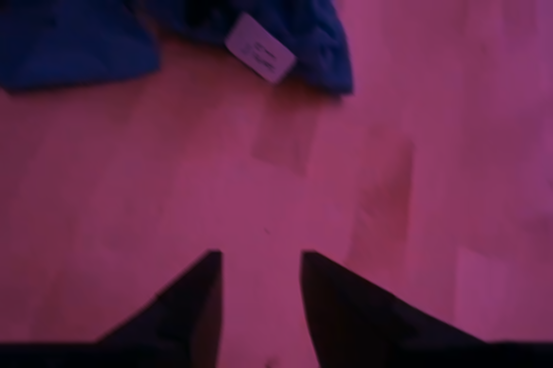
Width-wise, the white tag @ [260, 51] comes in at 3.0 centimeters.
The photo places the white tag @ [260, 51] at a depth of 26.4 centimeters.
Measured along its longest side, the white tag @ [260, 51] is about 5.0 centimeters.
